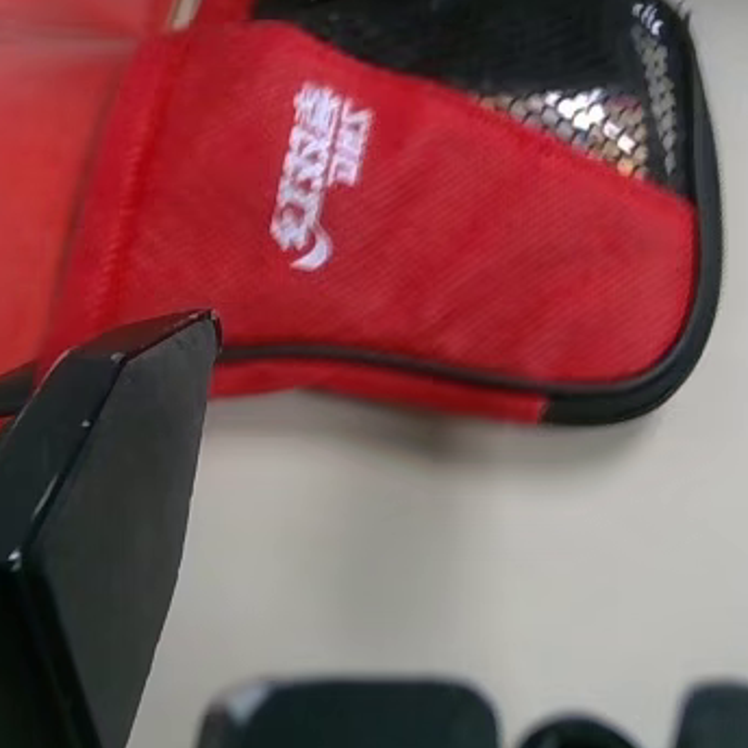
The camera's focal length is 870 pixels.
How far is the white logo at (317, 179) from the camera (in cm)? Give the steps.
Real size: about 1.4 cm
Edges: (282, 172), (352, 186)
Size in the image = sqrt((352 - 282)^2 + (186 - 172)^2) = 71 px
Depth = focal length * real size / size in the image = 870 * 1.4 / 71 = 17.2 cm
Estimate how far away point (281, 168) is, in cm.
17.0
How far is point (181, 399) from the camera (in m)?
0.09
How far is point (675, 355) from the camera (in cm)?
17.3
